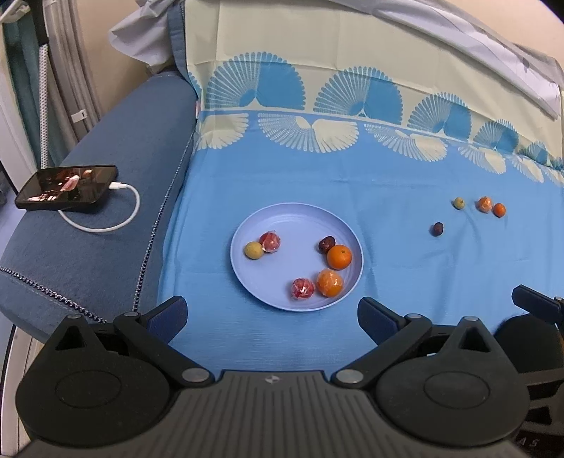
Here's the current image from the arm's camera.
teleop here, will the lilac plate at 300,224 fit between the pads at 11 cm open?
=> no
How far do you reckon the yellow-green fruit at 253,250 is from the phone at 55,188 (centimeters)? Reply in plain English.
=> Close to 30.2 cm.
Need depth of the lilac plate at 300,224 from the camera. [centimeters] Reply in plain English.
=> Somewhere near 44.2 cm.
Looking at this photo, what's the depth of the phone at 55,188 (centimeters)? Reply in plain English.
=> Close to 24.9 cm.
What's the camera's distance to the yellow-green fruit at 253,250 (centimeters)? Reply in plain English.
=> Roughly 39.0 cm from the viewpoint.
